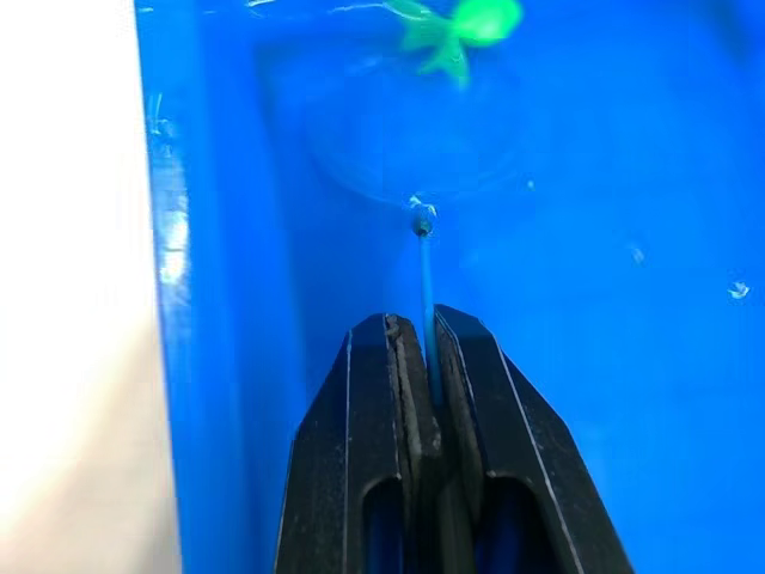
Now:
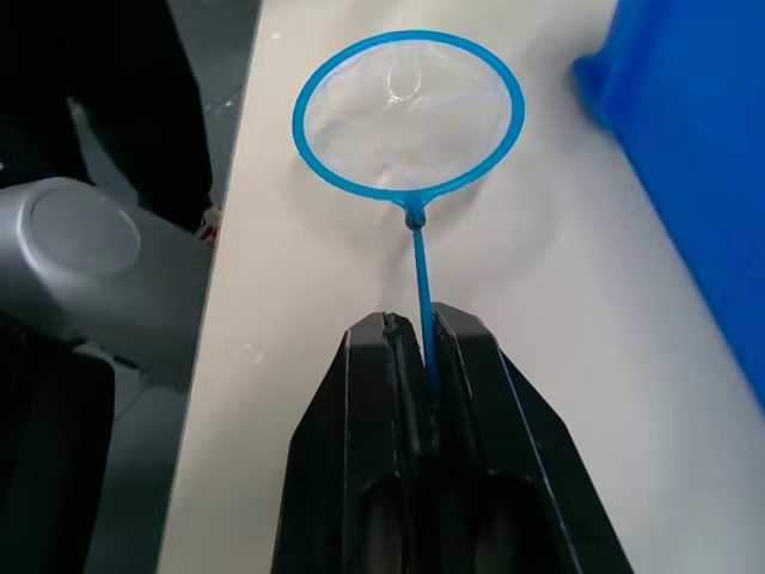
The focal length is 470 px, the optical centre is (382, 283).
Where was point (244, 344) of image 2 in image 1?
out of view
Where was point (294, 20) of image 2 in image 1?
out of view
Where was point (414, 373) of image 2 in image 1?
on the gripper
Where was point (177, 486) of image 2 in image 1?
out of view
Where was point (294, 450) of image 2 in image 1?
on the gripper
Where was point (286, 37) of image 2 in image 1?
out of view
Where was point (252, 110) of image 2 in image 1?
out of view
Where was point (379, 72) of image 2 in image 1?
out of view
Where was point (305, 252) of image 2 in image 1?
out of view
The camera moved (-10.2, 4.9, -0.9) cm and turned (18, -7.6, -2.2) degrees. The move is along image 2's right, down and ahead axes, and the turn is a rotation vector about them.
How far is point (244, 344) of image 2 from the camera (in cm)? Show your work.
Match in image 1: out of view, so can't triangulate
Depth by eye ≈ 15.3 cm
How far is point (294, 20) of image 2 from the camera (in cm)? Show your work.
Match in image 1: out of view, so can't triangulate
Depth by eye ≈ 25.3 cm
